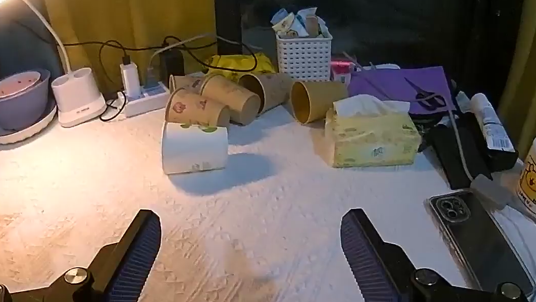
**If the grey bowl @ (18, 112) slid sideways at a constant speed, which way, left or right, would get it out of the photo later?**
right

**Which vertical rule-of-thirds line is the grey bowl @ (18, 112) nearer to: left or right?**
left

